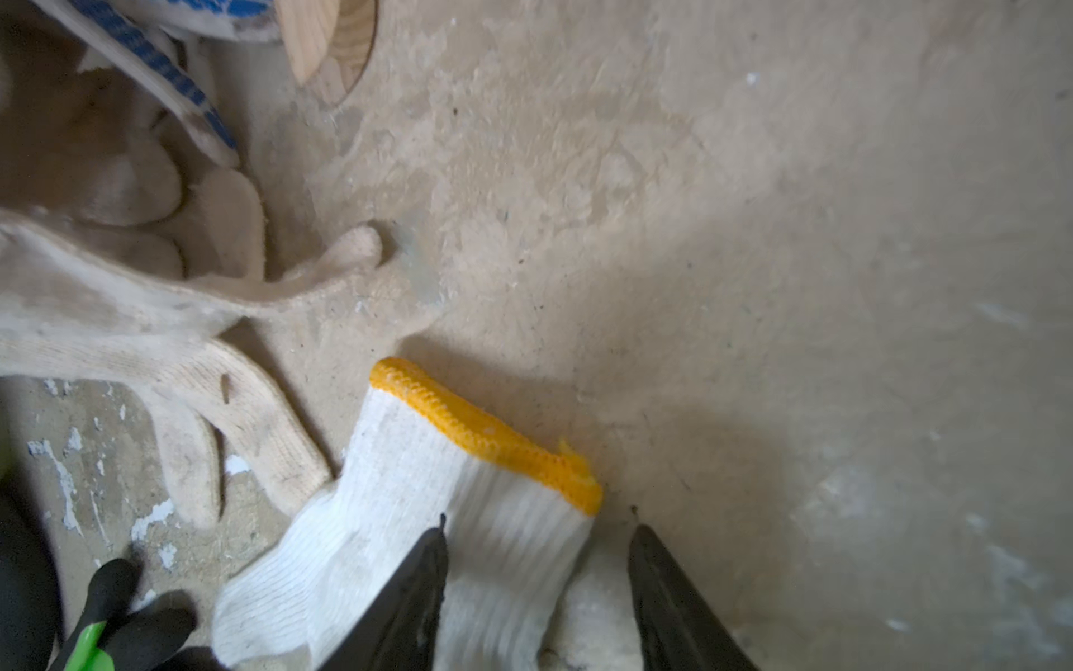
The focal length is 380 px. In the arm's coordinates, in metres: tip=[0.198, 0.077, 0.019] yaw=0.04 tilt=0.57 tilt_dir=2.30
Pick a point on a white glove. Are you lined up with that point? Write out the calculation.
White glove: pixel (441, 494)
Where the gripper would land: (541, 542)
Offset right in the image: about -0.028 m
Offset up in the image: about 0.009 m
Image right, in the arm's axes = (cos(yaw), sin(yaw)) = (cos(0.04), sin(0.04)) = (0.999, 0.040)
Image up, in the arm's axes = (-sin(yaw), cos(yaw)) = (-0.040, 0.999)
Move = offset right * image right + offset up * image up = -0.028 * (0.999, 0.040) + 0.009 * (-0.040, 0.999) = (-0.028, 0.008) m
New position = tip + move = (0.198, 0.077) + (-0.028, 0.008) = (0.170, 0.085) m
Distance to move = sqrt((-0.028)^2 + 0.008^2) = 0.029 m
Lined up (within 0.02 m)? 0.029 >= 0.02, so no
